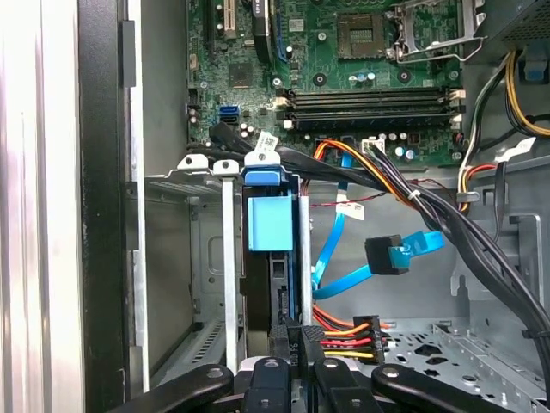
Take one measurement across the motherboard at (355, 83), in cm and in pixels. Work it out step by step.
Actual size ≈ 24.3 cm
Edge pixels: (188, 83), (461, 83)
Apparent size = 461 − 188 = 273 px
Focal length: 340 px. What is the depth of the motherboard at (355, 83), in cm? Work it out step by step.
Distance from the camera = focal length × actual size / apparent size = 340 × 24.3 / 273 = 30.3 cm
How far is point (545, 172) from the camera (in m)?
0.20
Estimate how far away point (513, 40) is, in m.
0.27
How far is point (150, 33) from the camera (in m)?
0.23
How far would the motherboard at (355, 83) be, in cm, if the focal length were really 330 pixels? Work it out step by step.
Distance from the camera = focal length × actual size / apparent size = 330 × 24.3 / 273 = 29.4 cm
